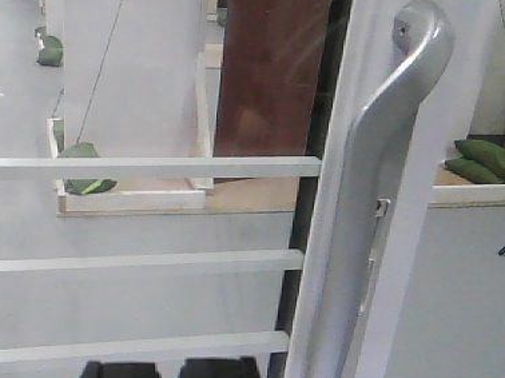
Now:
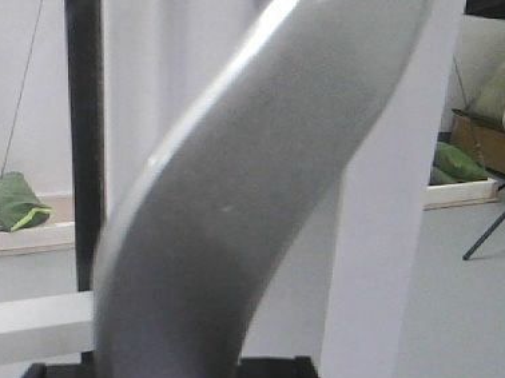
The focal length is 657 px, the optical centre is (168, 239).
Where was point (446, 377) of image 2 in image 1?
[467, 353]
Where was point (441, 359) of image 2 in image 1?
[464, 338]
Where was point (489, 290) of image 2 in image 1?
out of view
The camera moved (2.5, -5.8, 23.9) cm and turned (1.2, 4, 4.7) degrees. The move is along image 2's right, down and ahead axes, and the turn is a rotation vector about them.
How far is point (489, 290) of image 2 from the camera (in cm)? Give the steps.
Match in image 1: out of view, so can't triangulate
Depth ≈ 225.9 cm
